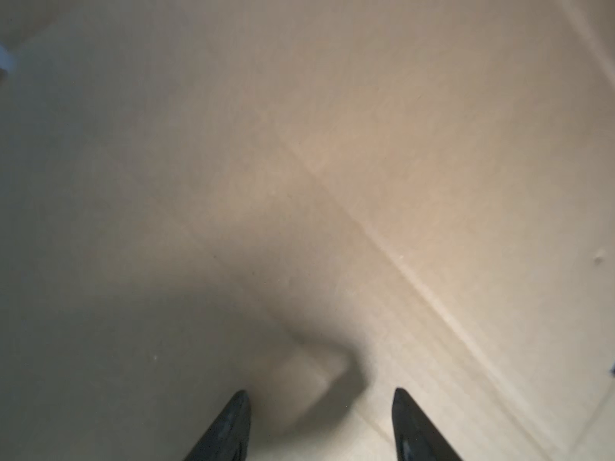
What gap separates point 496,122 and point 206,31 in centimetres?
13.3

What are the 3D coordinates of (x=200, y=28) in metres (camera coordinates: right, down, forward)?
(-0.041, -0.072, 0.108)

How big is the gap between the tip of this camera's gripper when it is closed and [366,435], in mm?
32

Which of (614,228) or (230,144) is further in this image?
(614,228)

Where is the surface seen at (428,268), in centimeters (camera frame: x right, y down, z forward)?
(5.4, 1.6, 11.1)

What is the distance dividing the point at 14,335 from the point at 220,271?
0.07 meters

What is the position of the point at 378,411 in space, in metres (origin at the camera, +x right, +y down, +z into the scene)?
(0.030, 0.071, 0.102)

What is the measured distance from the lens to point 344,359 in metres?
0.10

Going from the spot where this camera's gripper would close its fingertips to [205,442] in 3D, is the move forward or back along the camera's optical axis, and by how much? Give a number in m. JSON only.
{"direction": "back", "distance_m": 0.023}

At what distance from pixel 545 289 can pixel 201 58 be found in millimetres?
179

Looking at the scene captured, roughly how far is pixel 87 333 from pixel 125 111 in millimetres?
75

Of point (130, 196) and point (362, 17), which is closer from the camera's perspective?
point (130, 196)

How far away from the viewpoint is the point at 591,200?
0.13 metres

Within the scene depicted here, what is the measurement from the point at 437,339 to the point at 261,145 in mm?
107

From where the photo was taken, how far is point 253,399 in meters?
0.10

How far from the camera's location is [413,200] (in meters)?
0.11

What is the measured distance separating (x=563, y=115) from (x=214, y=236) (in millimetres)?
179

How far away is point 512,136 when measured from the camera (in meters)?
0.12

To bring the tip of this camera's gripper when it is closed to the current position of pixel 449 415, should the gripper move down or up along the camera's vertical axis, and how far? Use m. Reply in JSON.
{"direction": "down", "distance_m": 0.019}

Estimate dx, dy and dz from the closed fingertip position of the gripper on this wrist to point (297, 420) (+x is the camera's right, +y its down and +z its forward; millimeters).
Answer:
(-7, 12, 8)

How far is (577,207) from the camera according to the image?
0.409ft

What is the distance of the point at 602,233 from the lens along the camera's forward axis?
126 mm

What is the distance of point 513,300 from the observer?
0.11 meters

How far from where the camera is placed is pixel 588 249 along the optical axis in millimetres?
124

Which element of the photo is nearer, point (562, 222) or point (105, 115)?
point (105, 115)
